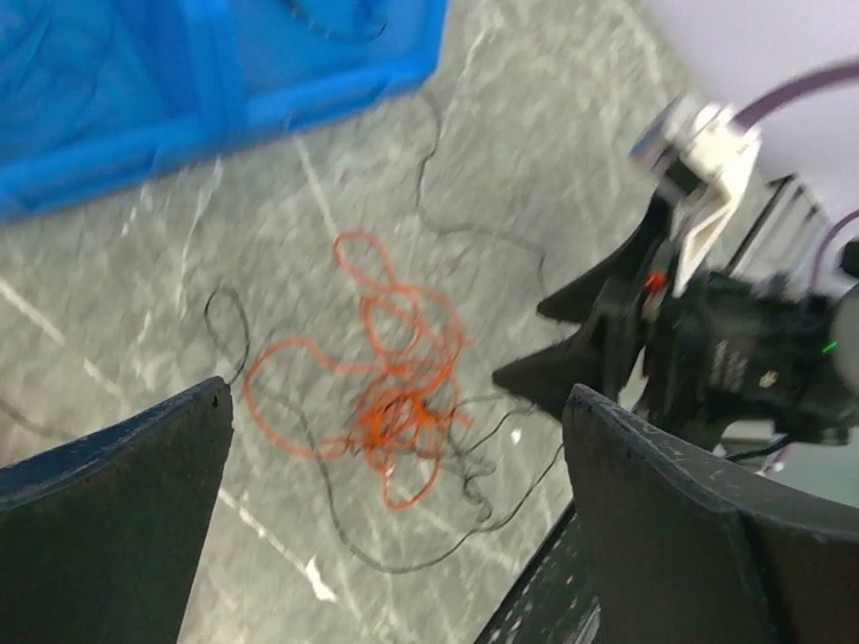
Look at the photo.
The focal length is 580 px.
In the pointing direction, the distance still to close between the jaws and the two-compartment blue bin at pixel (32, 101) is 22.7 cm.
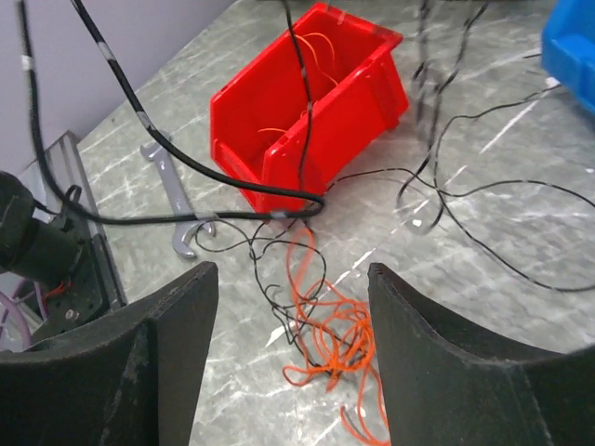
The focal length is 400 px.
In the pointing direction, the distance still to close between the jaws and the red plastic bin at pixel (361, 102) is 20.5 cm.
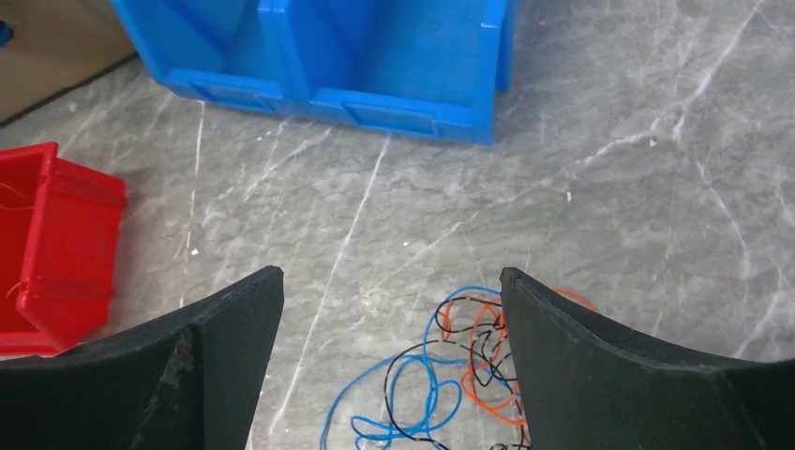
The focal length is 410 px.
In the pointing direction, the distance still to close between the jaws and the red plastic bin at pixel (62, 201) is 15.5 cm.
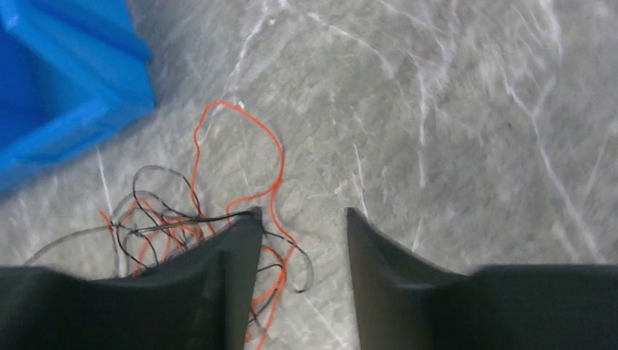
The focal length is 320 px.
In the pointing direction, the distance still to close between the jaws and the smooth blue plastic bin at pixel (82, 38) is 13.0 cm.
